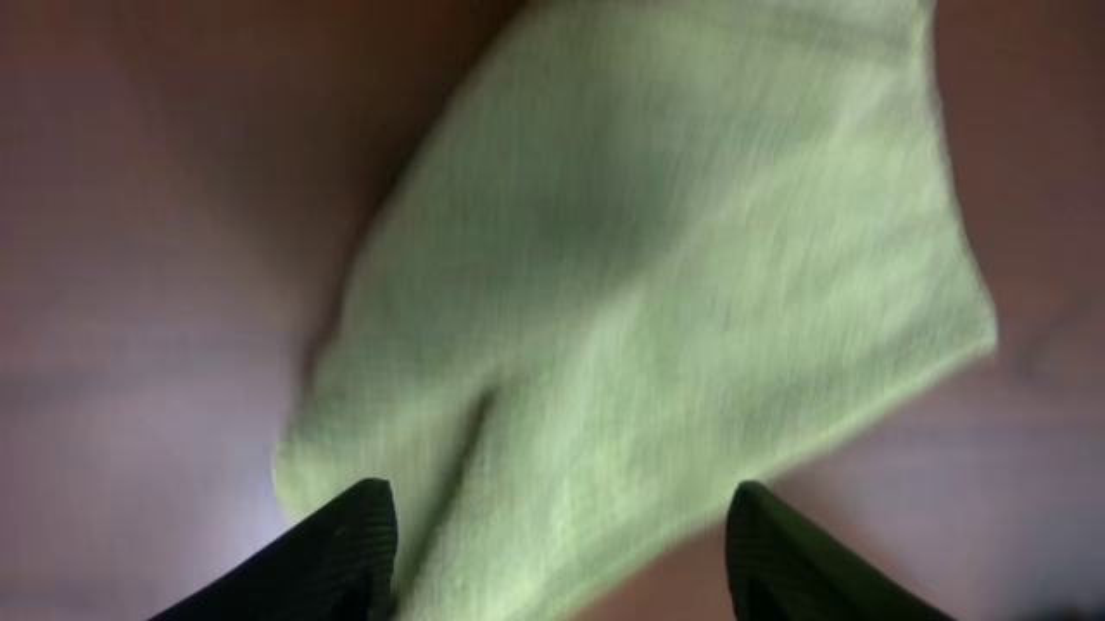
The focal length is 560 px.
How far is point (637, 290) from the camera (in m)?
0.198
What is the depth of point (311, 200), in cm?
15.7
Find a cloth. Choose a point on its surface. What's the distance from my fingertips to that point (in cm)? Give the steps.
Where the fingertips would meet: pixel (550, 510), depth ≈ 9.5 cm
Cloth: pixel (672, 295), depth ≈ 20.3 cm
Ahead = object depth − fingertip depth = 20.3 − 9.5 = 10.8 cm
Right of the fingertips ≈ 4.3 cm
Down from the fingertips ≈ -3.9 cm
Total distance = √(ahead² + right² + down²) = √(10.8² + 4.3² + (-3.9)²) = 12.3 cm
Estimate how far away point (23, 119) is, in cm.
13.3
